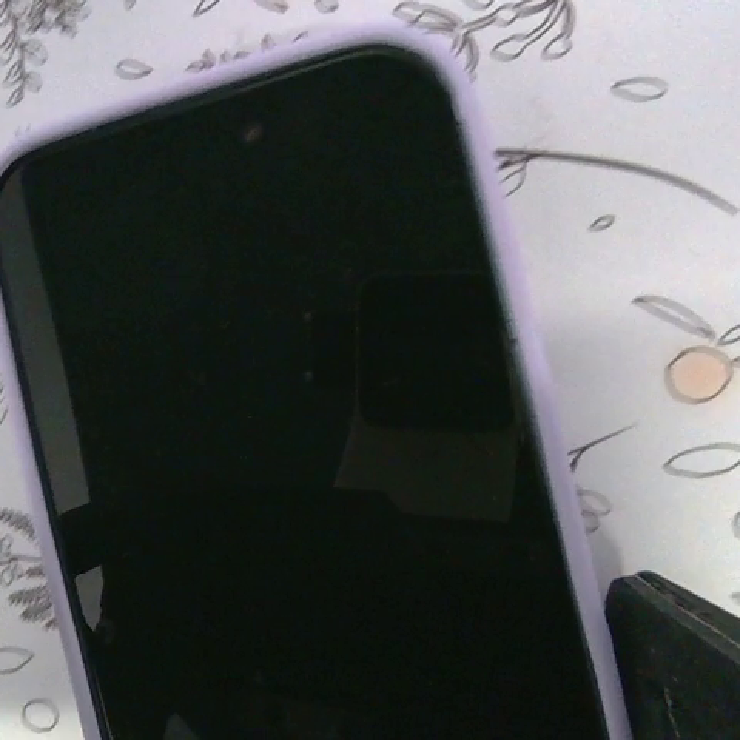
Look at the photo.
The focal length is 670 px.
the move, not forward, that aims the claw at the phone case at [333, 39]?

Translate 0.6 cm to the right and 7.4 cm up.

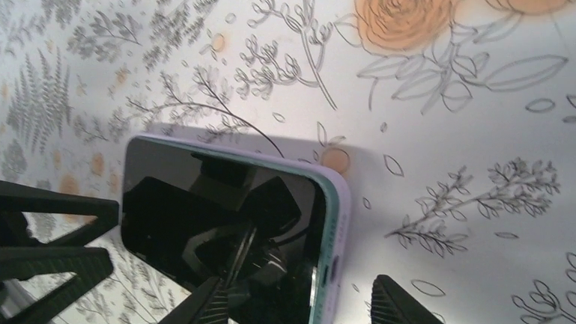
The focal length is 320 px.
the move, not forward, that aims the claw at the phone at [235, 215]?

Translate 2.9 cm to the left and 0.0 cm up.

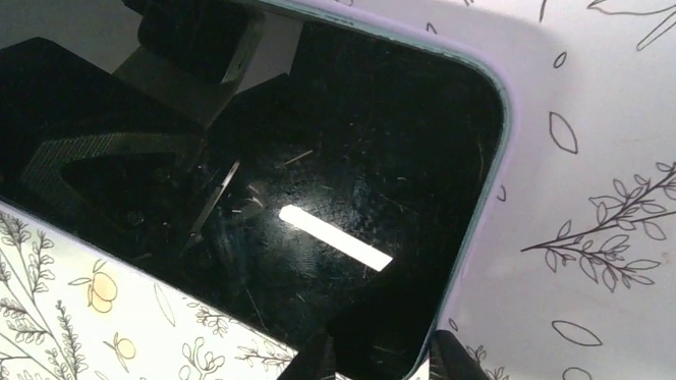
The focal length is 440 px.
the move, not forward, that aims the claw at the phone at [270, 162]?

Translate 2.9 cm to the left and 3.5 cm up.

